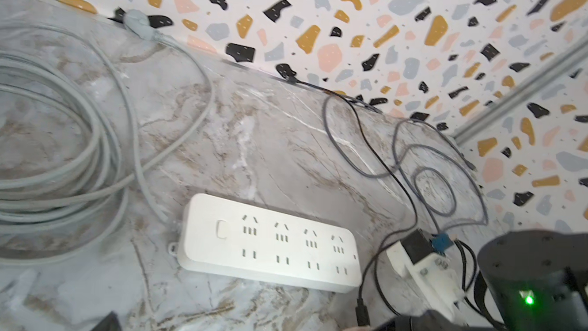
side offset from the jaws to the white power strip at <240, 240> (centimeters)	3 left
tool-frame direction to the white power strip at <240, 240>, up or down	down
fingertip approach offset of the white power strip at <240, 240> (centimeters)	19
